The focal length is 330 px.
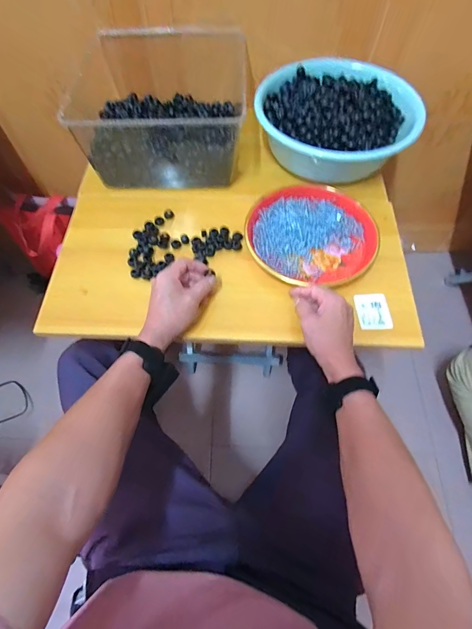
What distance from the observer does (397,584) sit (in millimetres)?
261

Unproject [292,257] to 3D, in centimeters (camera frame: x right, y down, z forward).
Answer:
(9.3, -9.4, 57.2)

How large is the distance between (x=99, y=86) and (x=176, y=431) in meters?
0.829

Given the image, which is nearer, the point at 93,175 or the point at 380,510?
the point at 380,510

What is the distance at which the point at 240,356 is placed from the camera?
0.962 meters

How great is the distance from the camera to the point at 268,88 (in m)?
0.655

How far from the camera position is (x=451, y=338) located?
3.341ft

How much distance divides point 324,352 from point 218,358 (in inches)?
21.36

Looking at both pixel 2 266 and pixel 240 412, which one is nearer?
pixel 240 412

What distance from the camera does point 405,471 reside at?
0.316 metres

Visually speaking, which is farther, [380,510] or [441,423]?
[441,423]

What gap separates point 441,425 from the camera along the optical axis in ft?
2.956

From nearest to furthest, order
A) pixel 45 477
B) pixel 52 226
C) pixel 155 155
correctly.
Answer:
pixel 45 477 → pixel 155 155 → pixel 52 226

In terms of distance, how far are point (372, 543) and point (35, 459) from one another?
12.47 inches

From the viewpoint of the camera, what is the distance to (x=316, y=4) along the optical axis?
643 millimetres

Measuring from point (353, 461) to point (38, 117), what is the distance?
3.400ft

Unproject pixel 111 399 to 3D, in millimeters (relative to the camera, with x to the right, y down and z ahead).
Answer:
(-140, 97, 365)

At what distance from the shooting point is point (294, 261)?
1.872ft

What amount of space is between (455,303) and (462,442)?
1.489ft

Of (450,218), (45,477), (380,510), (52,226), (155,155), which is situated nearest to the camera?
(45,477)

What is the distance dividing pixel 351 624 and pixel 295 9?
36.83 inches

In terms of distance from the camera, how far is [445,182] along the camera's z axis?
3.046 feet

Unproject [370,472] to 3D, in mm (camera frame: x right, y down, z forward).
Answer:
(136, 162, 338)
